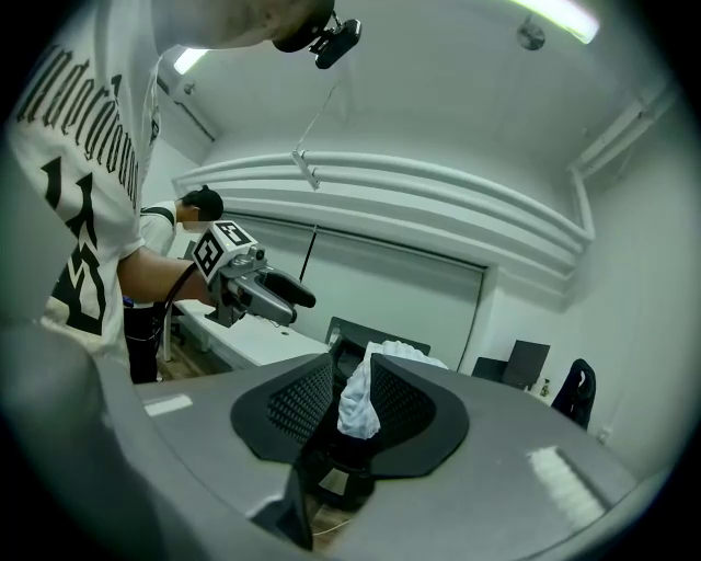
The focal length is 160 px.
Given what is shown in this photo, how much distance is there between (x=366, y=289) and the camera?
1.55 meters

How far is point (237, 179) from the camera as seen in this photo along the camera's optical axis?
4.599 ft

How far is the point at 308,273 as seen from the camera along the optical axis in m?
1.67

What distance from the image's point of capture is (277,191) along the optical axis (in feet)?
5.06

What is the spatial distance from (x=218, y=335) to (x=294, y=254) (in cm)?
110.2

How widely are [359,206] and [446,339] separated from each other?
144.4 centimetres

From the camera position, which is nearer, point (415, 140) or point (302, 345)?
point (302, 345)

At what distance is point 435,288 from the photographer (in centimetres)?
143.3

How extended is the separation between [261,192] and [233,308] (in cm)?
189.3

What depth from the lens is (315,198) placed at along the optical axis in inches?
58.37

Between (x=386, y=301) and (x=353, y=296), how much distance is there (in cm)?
31.2

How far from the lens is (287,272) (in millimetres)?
1723

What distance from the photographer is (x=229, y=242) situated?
0.20 meters

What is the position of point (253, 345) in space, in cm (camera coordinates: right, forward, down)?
(-60.3, 89.6, 42.7)

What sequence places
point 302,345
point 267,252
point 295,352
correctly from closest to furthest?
point 295,352, point 302,345, point 267,252

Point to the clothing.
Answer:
(367, 402)

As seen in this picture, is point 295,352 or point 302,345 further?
point 302,345

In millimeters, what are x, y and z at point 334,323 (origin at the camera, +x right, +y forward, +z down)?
(-130, 1261, 367)
